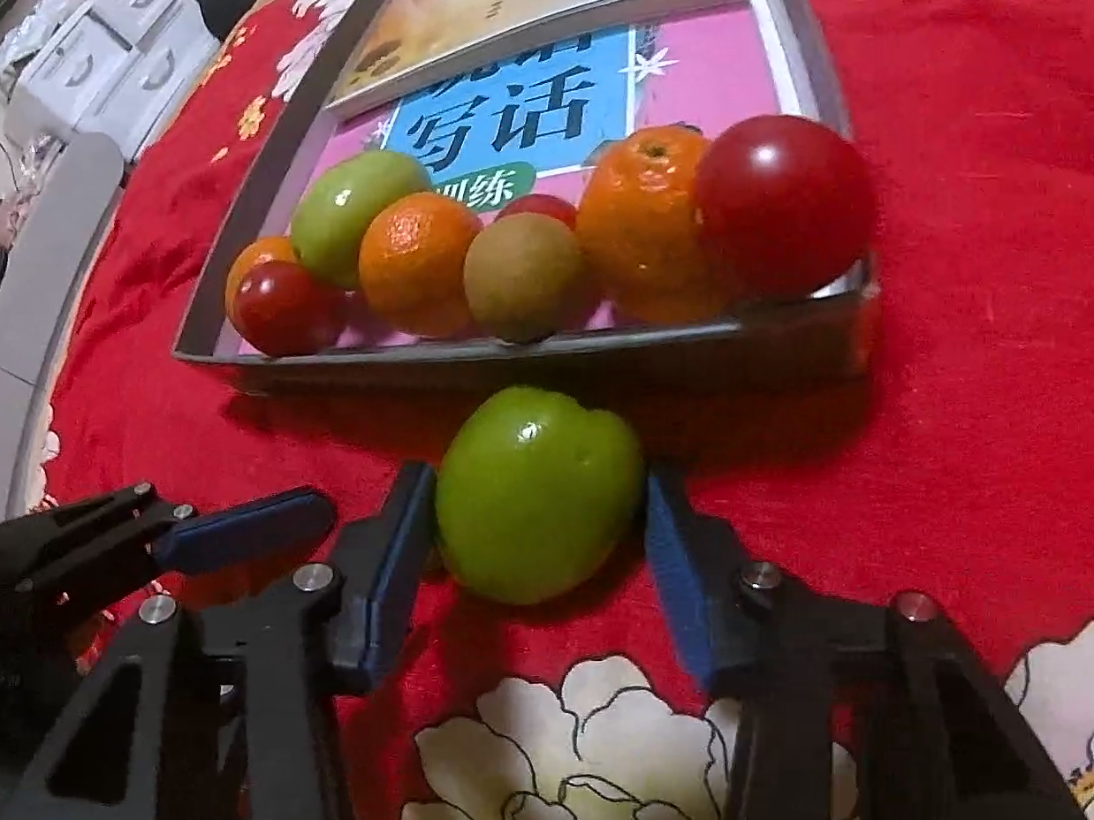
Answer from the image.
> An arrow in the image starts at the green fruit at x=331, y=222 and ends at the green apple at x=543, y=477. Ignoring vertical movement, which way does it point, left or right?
right
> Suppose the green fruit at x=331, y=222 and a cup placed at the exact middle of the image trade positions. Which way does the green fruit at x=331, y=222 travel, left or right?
right
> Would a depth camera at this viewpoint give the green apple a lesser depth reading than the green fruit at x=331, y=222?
yes
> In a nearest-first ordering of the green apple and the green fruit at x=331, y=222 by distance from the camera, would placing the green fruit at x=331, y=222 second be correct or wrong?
correct
